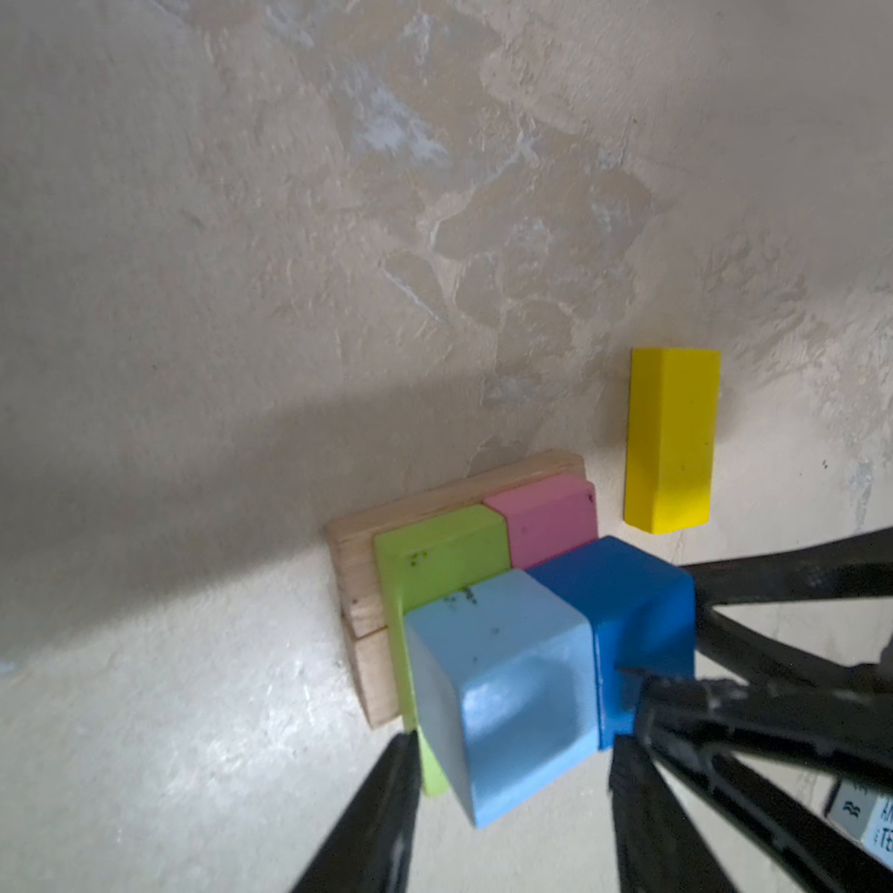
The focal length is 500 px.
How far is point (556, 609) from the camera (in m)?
0.108
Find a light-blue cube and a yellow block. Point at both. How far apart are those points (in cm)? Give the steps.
Light-blue cube: pixel (502, 646), depth: about 9.8 cm
Yellow block: pixel (671, 376), depth: about 16.8 cm
Offset in the image plane: about 7.9 cm
Depth offset = 16.8 - 9.8 = 7.0 cm
Straight-line distance = sqrt(offset in the image plane^2 + depth offset^2) = sqrt(7.9^2 + 7.0^2) = 10.6 cm
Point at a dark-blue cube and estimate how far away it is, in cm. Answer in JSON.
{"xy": [621, 587], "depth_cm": 11.6}
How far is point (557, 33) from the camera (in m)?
0.147
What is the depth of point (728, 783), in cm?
9.7
